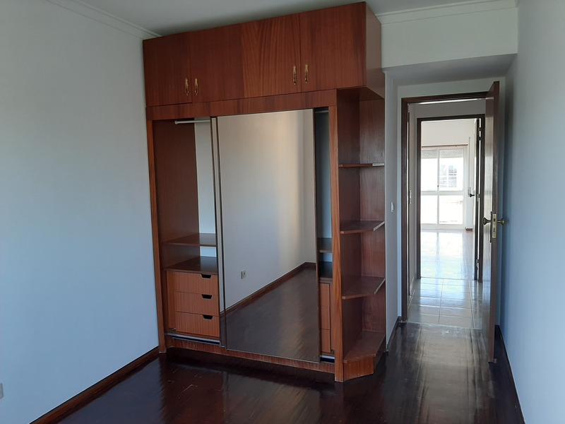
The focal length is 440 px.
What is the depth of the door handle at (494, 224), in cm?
316.4
